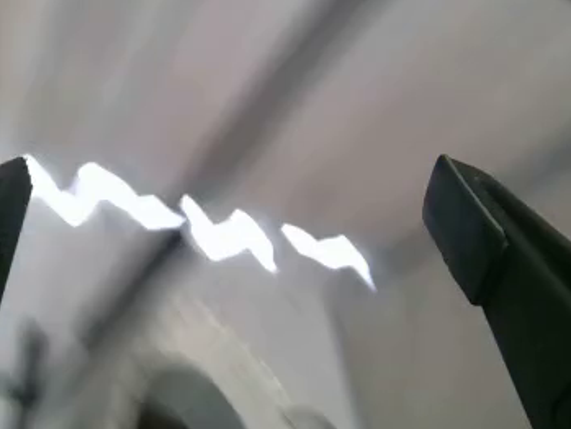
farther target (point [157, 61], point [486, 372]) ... point [486, 372]
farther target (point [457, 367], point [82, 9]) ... point [457, 367]
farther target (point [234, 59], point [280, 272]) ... point [280, 272]
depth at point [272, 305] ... 159 cm
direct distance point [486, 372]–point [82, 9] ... 119 cm
